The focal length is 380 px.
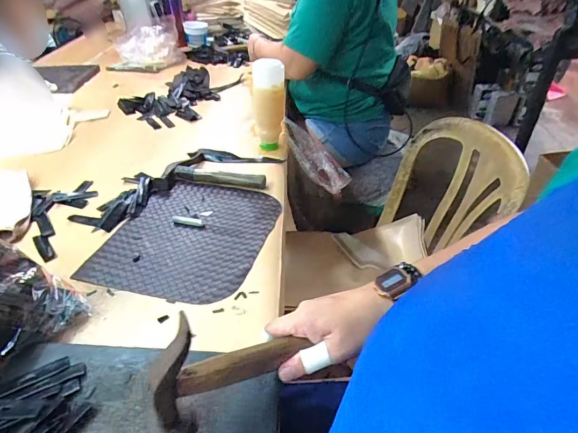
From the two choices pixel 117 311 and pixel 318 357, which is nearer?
pixel 318 357

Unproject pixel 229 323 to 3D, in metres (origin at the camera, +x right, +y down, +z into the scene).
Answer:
(-0.074, 0.133, 0.471)

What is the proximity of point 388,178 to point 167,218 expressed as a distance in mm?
708

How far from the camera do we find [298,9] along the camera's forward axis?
93.6 centimetres

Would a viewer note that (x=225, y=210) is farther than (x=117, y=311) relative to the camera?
Yes

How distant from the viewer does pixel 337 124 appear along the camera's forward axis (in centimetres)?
103.8

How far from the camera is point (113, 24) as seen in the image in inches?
71.41

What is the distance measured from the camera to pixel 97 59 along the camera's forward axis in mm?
1375

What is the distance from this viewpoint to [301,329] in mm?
363

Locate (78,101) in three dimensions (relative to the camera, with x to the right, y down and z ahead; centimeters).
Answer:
(-55.9, -30.7, 100.6)

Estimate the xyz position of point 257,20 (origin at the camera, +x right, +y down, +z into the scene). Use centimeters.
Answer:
(-12.1, -76.7, 147.6)

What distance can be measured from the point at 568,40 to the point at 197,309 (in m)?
2.143

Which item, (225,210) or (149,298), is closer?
(149,298)

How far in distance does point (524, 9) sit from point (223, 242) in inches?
90.50

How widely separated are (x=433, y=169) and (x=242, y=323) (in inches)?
55.31

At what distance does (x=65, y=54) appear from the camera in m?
1.555

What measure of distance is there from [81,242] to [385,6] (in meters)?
0.901

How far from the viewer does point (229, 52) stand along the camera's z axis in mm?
1321

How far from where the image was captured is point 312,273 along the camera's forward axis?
102.9 cm

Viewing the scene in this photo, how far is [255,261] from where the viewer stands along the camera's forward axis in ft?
1.798

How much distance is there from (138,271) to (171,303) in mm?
84

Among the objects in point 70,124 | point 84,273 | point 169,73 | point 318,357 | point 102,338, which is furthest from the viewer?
point 169,73

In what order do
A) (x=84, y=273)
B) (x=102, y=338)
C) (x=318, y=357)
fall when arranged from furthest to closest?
1. (x=84, y=273)
2. (x=102, y=338)
3. (x=318, y=357)
